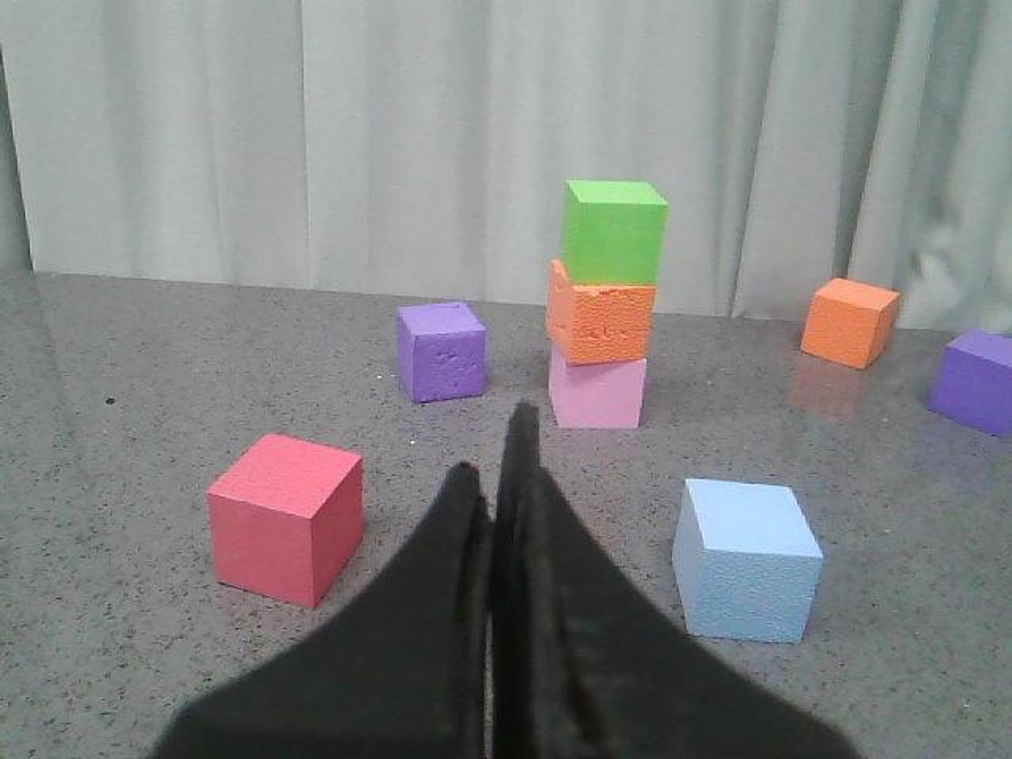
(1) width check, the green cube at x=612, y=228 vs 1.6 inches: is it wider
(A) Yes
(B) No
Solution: A
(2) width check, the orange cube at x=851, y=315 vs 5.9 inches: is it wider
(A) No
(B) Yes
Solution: A
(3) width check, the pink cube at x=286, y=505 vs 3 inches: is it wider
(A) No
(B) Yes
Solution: B
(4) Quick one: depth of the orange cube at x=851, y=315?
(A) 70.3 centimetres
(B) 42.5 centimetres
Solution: A
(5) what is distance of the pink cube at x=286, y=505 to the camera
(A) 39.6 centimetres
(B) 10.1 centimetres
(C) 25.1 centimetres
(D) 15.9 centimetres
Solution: A
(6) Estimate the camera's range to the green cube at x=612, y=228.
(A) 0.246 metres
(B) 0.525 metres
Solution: B
